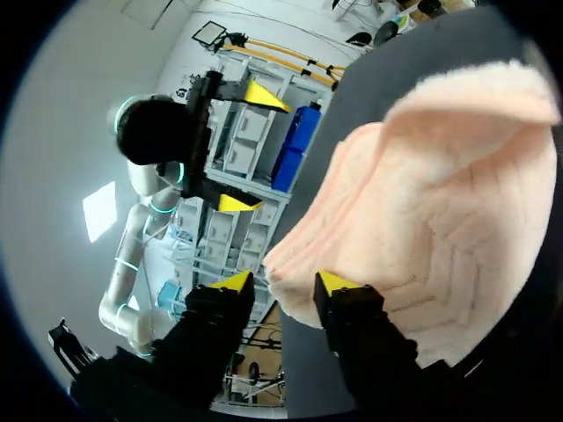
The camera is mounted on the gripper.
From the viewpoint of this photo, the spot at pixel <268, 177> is 2.00 m away.
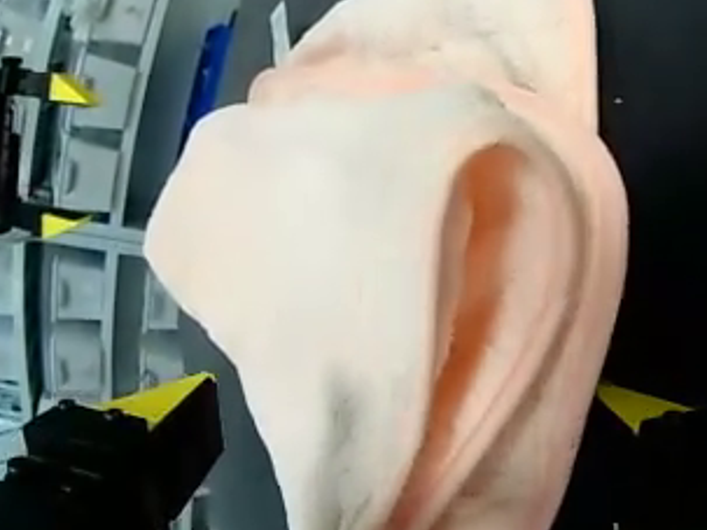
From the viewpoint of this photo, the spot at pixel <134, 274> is 1.94 m away.
